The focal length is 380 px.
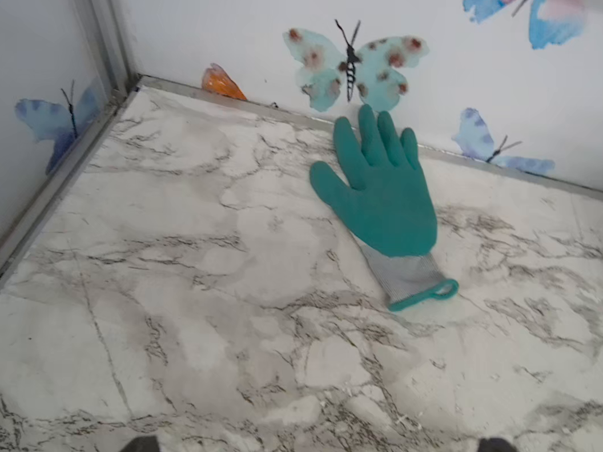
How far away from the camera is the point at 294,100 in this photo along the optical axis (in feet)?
1.539

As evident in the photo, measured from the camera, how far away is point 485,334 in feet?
1.063

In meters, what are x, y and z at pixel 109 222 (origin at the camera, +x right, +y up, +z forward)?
(-0.169, 0.003, 0.348)

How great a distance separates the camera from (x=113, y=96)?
1.556ft

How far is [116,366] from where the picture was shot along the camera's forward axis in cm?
28.3

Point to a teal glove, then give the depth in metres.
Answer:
[384, 201], 0.379 metres

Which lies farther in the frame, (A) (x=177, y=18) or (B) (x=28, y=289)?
(A) (x=177, y=18)

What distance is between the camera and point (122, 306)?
307 millimetres

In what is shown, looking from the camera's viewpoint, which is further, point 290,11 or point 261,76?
point 261,76

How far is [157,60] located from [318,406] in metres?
0.406

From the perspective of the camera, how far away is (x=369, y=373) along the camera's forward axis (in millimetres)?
296

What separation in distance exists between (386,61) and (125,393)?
0.376m

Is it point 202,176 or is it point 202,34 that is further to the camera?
point 202,34

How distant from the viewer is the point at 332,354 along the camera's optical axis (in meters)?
0.302

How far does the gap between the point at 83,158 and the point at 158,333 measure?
0.643 ft

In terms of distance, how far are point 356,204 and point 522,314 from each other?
0.176 meters

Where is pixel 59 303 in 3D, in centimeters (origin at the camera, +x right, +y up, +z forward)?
(-18.7, -5.7, 30.3)

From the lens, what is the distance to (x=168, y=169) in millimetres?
388
